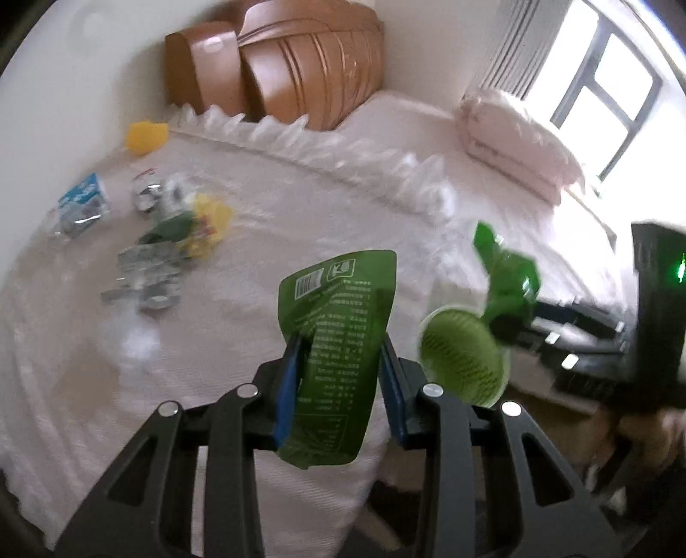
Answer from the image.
Assess if the yellow wrapper located at <210, 223> is at a larger distance from the camera than the point at <407, 107>. Write 1 for yes and 0 for no. It may not be in the frame, in which case answer unknown.

0

Which is the more faraway one, the point at <367, 92> or the folded pink quilt? It may not be in the frame, in which case answer unknown.

point at <367, 92>

Along the viewing direction, how far away is the point at <488, 134> in millimetres?

939

